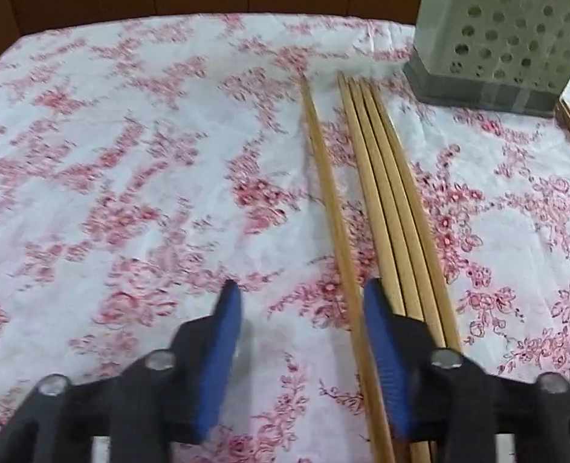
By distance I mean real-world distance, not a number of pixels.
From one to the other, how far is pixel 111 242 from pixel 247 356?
0.08 metres

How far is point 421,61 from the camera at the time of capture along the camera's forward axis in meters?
0.22

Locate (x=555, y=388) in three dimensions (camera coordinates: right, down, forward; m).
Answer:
(0.061, 0.038, 0.063)

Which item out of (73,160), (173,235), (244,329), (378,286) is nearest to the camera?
(378,286)

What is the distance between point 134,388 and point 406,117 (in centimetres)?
21.4

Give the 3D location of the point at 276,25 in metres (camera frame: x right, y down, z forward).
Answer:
(-0.009, -0.183, 0.295)

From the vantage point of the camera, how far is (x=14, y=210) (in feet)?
0.56

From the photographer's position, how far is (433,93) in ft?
0.74

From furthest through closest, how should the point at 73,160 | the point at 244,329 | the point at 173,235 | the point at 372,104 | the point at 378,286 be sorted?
the point at 372,104 > the point at 73,160 > the point at 173,235 > the point at 244,329 > the point at 378,286

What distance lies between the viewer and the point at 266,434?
118 mm

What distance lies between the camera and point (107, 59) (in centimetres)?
26.5

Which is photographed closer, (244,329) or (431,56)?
(244,329)

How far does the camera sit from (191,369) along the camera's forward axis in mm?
81

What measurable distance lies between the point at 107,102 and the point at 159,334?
0.17 m

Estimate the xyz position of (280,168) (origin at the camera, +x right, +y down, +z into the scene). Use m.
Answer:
(-0.002, -0.033, 0.191)

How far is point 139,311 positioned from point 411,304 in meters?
0.11

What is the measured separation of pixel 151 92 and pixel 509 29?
24.2 cm

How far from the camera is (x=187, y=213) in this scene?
173 mm

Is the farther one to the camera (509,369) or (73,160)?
(73,160)

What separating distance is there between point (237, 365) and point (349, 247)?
0.07 metres

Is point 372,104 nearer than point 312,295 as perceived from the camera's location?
No

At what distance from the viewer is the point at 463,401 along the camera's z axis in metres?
0.07

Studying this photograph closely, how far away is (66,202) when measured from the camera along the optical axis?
17.5cm
